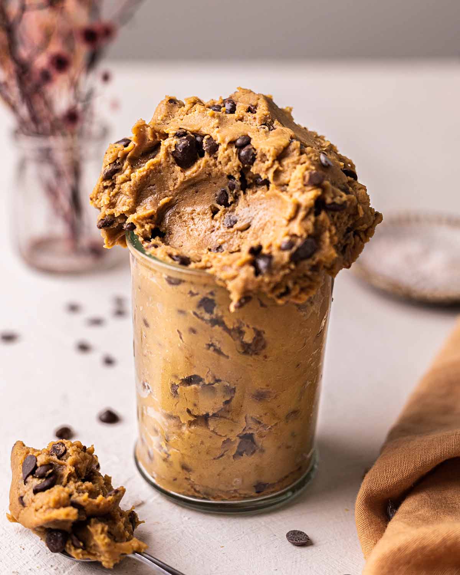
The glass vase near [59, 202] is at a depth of 68.8 cm.
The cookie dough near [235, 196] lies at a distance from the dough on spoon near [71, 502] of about 13.1 cm.
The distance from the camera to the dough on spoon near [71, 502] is 44.4 cm.
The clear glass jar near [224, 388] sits 46.1 cm from the camera.
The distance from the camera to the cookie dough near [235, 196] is 45.3 cm.
